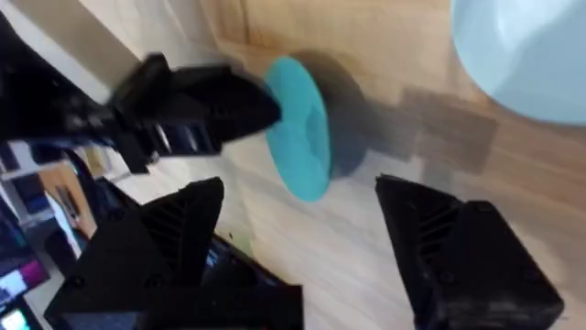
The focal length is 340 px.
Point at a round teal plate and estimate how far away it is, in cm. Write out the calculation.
Location: (298, 137)
Endpoints: (290, 58), (303, 199)
Size in the image = sqrt((303 - 290)**2 + (199 - 58)**2) = 142 px
Real size ~ 11.2 cm
Distance = focal length * real size / size in the image = 340 * 11.2 / 142 = 26.8 cm
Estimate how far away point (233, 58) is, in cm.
31.6
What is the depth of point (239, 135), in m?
0.275
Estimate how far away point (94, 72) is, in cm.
25.1
